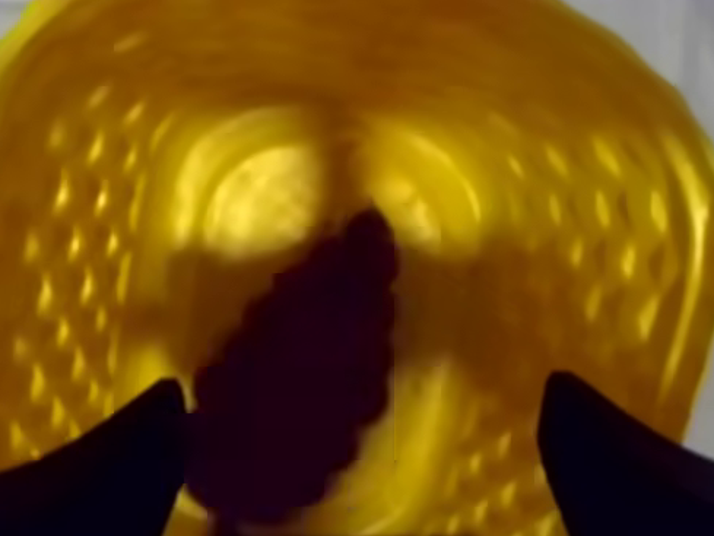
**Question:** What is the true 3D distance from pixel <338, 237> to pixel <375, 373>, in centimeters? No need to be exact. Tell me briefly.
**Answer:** The real-world distance between pixel <338, 237> and pixel <375, 373> is approximately 5 cm.

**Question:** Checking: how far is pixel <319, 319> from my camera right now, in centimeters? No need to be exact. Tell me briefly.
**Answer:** The range from the camera to pixel <319, 319> is 19 cm.

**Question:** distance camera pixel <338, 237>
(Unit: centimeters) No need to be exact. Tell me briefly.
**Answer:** In camera coordinates, pixel <338, 237> has a depth of 19 cm.

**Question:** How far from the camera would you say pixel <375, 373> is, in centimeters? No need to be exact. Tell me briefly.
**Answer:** Seen from the camera, pixel <375, 373> lies at a depth of 20 cm.

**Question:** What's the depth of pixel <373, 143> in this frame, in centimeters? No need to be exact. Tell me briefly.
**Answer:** Pixel <373, 143> has a depth from the camera of 18 cm.

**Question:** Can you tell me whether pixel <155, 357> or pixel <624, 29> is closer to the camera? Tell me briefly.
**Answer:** Looking at pixel <155, 357> and pixel <624, 29>, what sits nearer the lens is pixel <155, 357>.

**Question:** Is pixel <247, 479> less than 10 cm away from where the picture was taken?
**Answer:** no

